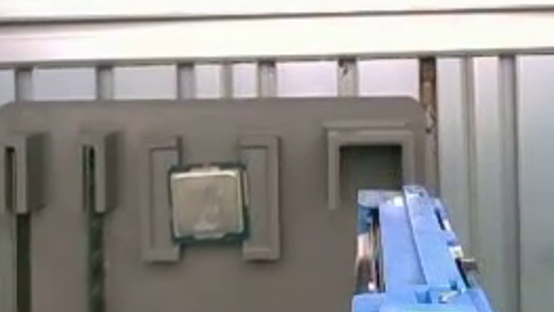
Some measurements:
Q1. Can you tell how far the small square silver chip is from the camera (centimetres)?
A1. 39.0

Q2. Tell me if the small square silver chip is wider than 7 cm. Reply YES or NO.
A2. NO.

